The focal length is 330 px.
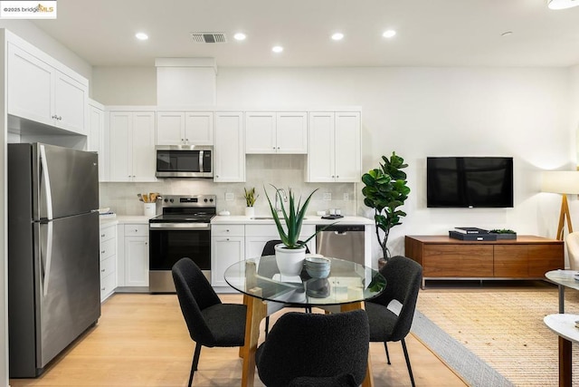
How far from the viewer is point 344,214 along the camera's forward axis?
4.61m

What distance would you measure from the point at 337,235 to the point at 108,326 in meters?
2.59

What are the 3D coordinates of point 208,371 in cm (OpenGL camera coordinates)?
(-59, -130, -238)

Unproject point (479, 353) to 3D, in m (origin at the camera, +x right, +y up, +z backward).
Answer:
(1.54, -1.28, -2.62)

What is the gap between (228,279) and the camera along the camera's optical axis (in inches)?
79.6

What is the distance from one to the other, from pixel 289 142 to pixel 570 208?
4041 mm

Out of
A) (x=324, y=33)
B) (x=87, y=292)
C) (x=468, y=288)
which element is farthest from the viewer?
(x=468, y=288)

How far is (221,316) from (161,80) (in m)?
3.42

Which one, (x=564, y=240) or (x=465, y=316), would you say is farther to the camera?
(x=564, y=240)

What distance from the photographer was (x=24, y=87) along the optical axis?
2338 mm

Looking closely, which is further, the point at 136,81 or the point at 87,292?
the point at 136,81

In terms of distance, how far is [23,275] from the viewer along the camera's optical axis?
224 cm

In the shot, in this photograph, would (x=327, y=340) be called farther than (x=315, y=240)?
No

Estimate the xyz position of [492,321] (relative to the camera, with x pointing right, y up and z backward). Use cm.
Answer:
(202, -127, -323)

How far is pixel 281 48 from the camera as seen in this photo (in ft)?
13.1

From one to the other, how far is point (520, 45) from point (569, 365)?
12.1 ft

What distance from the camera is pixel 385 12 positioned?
316 centimetres

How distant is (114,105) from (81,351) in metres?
3.08

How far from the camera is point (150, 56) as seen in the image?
4.21 meters

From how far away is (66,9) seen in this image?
308 cm

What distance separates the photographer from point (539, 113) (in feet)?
15.3

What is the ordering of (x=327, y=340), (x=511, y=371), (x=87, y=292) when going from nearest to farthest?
(x=327, y=340)
(x=511, y=371)
(x=87, y=292)

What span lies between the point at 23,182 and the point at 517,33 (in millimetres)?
4885
